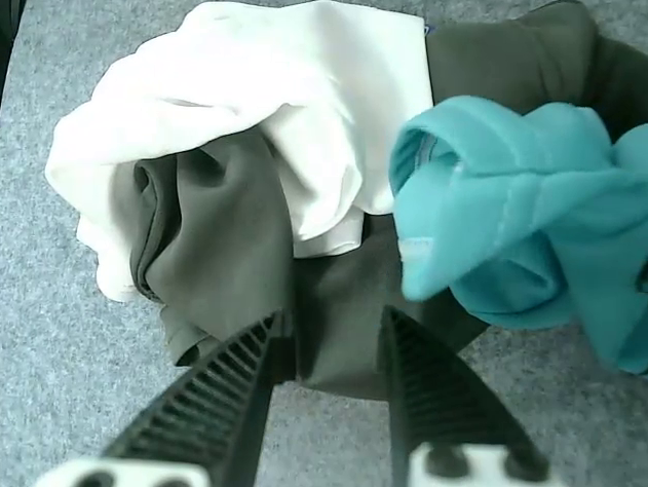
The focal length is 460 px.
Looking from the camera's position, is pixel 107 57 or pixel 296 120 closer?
pixel 296 120

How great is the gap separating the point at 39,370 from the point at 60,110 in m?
0.192

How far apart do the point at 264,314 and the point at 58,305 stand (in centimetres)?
22.5

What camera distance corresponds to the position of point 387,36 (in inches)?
8.02

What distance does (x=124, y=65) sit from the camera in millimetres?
188

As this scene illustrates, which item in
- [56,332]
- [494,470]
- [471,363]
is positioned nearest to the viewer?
[494,470]

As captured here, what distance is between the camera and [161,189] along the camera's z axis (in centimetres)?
18.5

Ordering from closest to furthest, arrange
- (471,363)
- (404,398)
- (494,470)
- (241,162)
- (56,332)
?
(494,470) < (404,398) < (241,162) < (471,363) < (56,332)

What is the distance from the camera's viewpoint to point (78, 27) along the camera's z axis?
0.359 meters

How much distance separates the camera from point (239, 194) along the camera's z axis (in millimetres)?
174

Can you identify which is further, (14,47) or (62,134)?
(14,47)

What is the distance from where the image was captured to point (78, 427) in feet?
0.990

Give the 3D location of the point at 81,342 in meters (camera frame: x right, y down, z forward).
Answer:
(-0.162, 0.066, 0.310)

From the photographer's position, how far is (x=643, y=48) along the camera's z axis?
0.700 ft

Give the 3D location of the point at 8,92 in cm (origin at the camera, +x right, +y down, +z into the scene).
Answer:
(-26.0, -12.4, 38.0)

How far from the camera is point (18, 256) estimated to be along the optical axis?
1.133 feet

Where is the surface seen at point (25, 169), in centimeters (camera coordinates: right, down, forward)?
(-23.1, -5.8, 35.7)

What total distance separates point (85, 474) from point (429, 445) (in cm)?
5.6

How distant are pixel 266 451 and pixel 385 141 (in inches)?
7.01

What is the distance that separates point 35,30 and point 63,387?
0.288 meters

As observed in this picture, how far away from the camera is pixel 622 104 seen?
0.681 ft

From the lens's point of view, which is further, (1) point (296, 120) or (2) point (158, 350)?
(2) point (158, 350)

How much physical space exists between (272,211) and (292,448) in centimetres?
14.2
